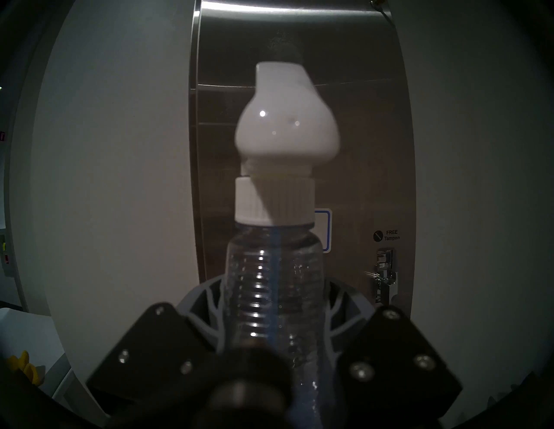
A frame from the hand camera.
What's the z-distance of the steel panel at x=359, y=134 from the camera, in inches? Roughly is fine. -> About 11 inches.
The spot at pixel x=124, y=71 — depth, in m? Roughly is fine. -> 0.25 meters, roughly.
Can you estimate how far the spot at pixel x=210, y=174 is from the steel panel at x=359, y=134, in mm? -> Estimated: 201 millimeters.
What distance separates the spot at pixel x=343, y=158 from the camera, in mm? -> Looks like 270 millimeters.
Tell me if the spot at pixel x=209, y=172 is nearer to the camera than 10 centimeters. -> No.
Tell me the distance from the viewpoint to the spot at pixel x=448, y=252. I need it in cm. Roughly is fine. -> Close to 36 centimeters.
